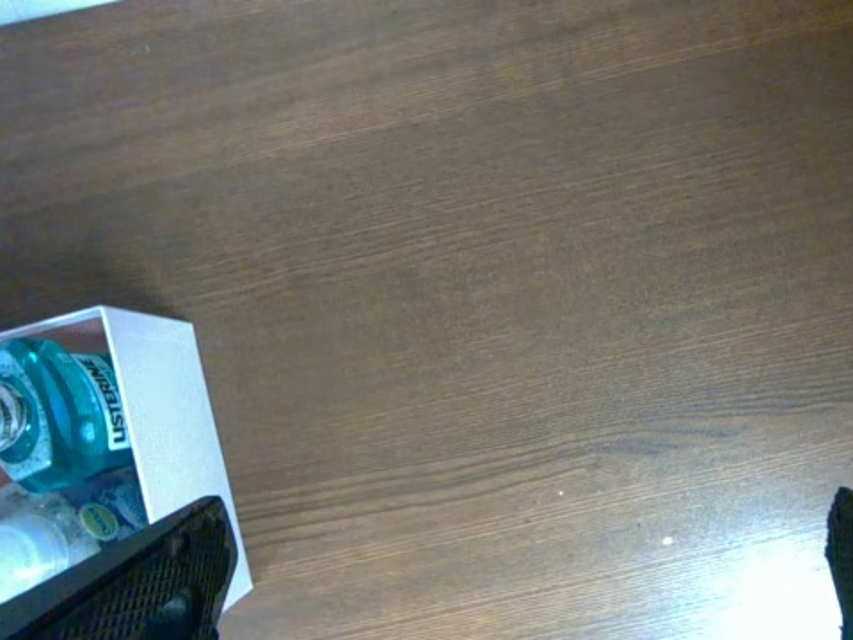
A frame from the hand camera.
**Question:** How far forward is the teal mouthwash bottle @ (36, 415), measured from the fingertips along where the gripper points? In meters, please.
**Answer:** 0.159 meters

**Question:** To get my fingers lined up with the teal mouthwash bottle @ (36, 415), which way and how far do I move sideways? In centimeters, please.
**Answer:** Left 23.1 centimeters

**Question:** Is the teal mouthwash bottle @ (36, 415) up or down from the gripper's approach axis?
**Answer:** Down

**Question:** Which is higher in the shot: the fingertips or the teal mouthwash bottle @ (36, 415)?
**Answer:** The teal mouthwash bottle @ (36, 415)

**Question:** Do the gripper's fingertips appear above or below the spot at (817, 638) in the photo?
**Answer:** Above

